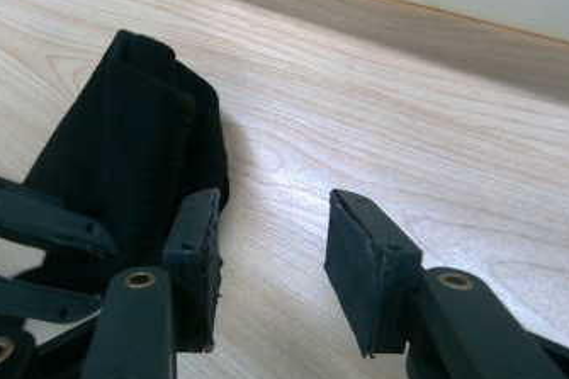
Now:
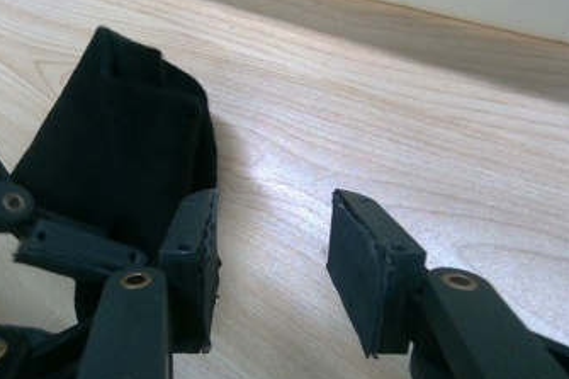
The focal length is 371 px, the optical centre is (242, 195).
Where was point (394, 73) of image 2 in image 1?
[423, 79]
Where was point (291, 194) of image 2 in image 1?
[313, 202]
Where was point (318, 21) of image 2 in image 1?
[343, 21]
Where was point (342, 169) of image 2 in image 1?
[367, 177]
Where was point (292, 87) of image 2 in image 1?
[315, 90]
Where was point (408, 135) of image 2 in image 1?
[437, 144]
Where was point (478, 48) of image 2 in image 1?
[512, 54]
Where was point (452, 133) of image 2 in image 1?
[484, 143]
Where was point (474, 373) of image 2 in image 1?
on the gripper
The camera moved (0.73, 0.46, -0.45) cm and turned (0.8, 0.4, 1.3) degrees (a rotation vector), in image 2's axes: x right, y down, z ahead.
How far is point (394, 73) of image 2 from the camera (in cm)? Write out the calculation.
Same point in image 1: (423, 79)
Lens distortion: small
With the camera's turn undone = (423, 79) rotated by (-0.8, -0.4, -1.3) degrees = (416, 81)
Disparity in x = 416 - 394 = 22 px
Pixels from centre = 416 - 242 = 174 px
Depth = (focal length · move right - pixels from centre · move ahead) / disparity = (371 · 0.73 - 174 · (-0.45)) / 22 = (270.83 - (-78.3)) / 22 = 349.13 / 22 = 15.9 cm
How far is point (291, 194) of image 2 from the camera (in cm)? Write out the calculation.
Same point in image 1: (313, 202)
Lens distortion: small
With the camera's turn undone = (313, 202) rotated by (-0.8, -0.4, -1.3) degrees = (311, 206)
Disparity in x = 311 - 291 = 20 px
Pixels from centre = 311 - 242 = 69 px
Depth = (focal length · move right - pixels from centre · move ahead) / disparity = (371 · 0.73 - 69 · (-0.45)) / 20 = (270.83 - (-31.05)) / 20 = 301.88 / 20 = 15.1 cm
